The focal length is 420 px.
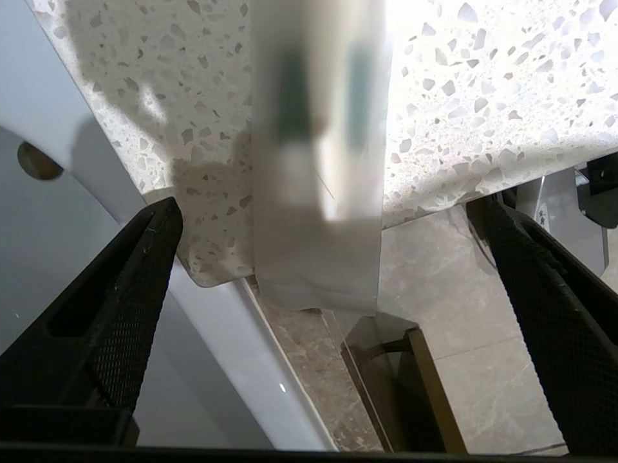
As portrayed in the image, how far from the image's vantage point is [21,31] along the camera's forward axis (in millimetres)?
309

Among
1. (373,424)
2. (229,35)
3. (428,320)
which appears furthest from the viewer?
(428,320)

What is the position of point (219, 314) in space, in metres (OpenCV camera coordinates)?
(-0.094, 0.087, 0.437)

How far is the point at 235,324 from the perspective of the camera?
0.445 metres

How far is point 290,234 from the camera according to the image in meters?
0.136

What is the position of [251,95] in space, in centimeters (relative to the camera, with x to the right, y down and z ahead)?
(-1.6, -3.9, 11.9)

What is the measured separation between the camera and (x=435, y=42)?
11.3 centimetres

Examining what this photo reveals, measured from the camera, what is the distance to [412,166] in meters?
0.129

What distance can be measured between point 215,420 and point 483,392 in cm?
85.0

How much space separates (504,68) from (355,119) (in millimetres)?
43

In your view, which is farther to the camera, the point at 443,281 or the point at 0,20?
the point at 443,281

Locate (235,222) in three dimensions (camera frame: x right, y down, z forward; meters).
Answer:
(-0.024, -0.003, 0.137)

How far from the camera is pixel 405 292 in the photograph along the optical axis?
117.6 centimetres

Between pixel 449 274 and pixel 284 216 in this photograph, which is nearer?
pixel 284 216

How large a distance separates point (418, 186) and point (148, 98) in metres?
0.085

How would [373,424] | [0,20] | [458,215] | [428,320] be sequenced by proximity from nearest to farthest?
[0,20] < [373,424] < [458,215] < [428,320]

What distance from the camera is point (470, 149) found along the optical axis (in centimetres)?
12.7

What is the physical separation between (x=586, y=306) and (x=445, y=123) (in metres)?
0.062

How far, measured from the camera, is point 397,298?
3.877ft

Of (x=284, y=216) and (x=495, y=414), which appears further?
(x=495, y=414)

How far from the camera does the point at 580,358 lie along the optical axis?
82mm

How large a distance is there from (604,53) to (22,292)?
1037mm

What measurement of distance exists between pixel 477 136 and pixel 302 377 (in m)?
0.444
